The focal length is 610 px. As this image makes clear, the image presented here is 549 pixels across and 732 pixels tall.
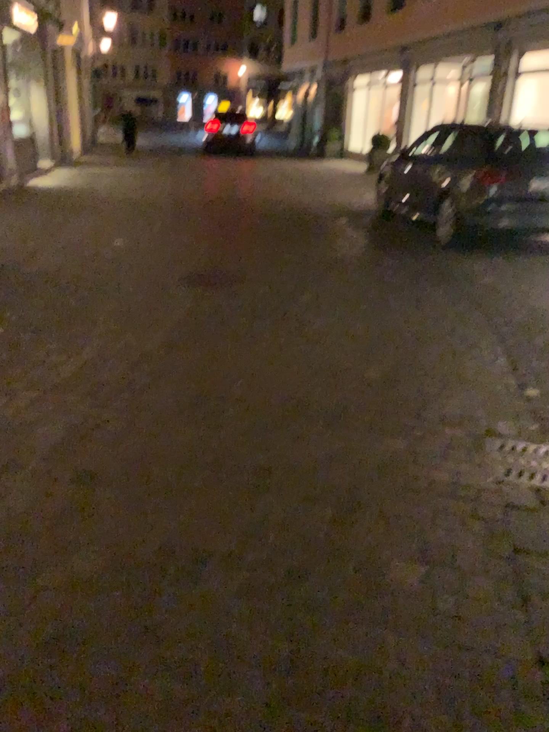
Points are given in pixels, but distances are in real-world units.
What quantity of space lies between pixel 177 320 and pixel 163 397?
131 centimetres

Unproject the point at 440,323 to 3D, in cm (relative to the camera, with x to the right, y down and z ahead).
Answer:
(126, -26, 462)

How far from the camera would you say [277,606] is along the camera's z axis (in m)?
1.80

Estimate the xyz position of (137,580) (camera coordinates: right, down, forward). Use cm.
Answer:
(-42, 68, 188)

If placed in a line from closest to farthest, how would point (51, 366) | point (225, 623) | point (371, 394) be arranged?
point (225, 623) → point (371, 394) → point (51, 366)

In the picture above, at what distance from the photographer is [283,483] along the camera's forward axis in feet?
8.00

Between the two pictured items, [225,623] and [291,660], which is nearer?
[291,660]

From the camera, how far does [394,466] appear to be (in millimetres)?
2623

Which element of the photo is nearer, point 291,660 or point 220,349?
point 291,660

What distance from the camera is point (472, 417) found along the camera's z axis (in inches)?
125

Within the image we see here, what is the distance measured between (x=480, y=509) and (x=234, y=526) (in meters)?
0.96

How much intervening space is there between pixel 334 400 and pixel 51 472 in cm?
145

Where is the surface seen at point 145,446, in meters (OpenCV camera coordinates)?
(-0.56, 0.39, 2.68)

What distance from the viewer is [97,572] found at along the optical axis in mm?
1901

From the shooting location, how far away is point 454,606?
6.06ft

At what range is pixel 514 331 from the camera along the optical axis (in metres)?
4.56

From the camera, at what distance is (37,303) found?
468cm

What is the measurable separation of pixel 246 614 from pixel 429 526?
0.81m

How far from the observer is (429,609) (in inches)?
71.9

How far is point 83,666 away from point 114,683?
0.35 ft

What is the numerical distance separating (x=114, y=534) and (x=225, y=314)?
2613 millimetres

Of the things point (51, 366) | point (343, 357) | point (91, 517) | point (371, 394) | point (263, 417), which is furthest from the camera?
point (343, 357)
